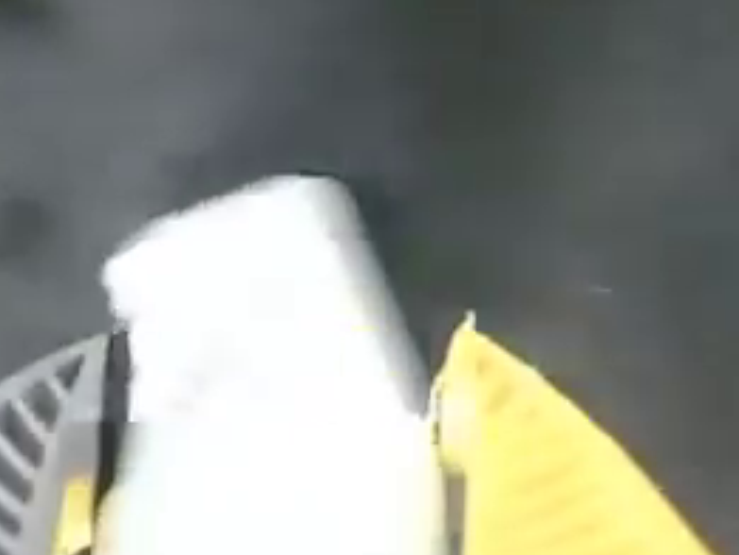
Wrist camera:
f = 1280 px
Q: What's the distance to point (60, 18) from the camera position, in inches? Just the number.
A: 7.7
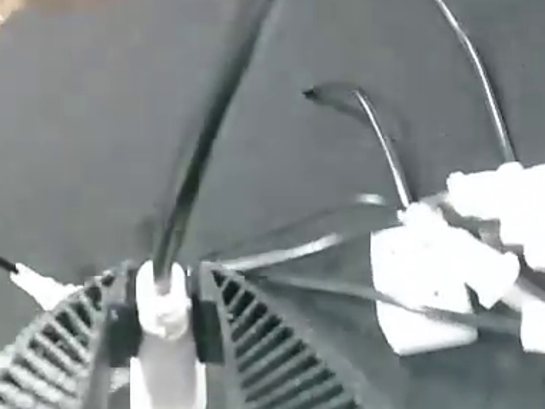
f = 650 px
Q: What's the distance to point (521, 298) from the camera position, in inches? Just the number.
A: 8.5
